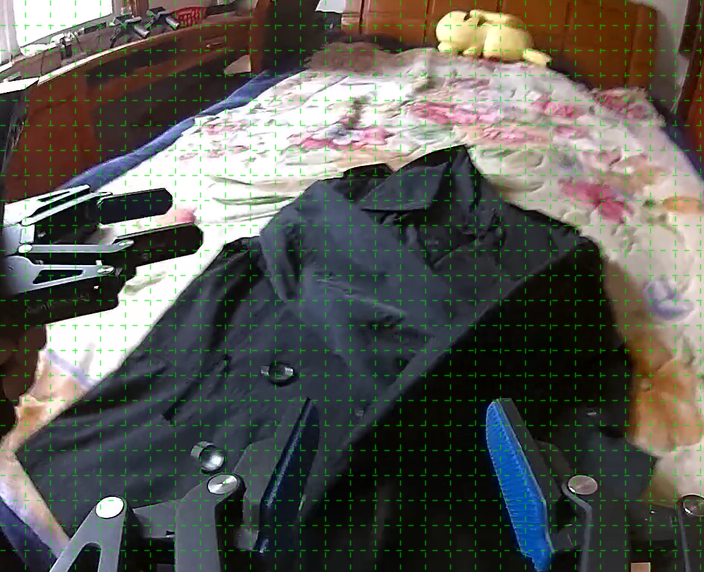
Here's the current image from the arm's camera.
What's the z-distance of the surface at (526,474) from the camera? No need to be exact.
Roughly 74mm.

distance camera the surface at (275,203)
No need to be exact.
Roughly 568mm.

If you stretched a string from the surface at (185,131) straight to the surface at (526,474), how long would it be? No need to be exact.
Roughly 992mm.

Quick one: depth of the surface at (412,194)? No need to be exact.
Roughly 522mm.

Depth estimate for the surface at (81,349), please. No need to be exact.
Roughly 361mm.

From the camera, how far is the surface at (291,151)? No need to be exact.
Roughly 714mm.

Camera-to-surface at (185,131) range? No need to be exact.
Roughly 863mm.

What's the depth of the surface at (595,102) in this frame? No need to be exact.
Roughly 1053mm.

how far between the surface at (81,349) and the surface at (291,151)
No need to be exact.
Roughly 502mm.

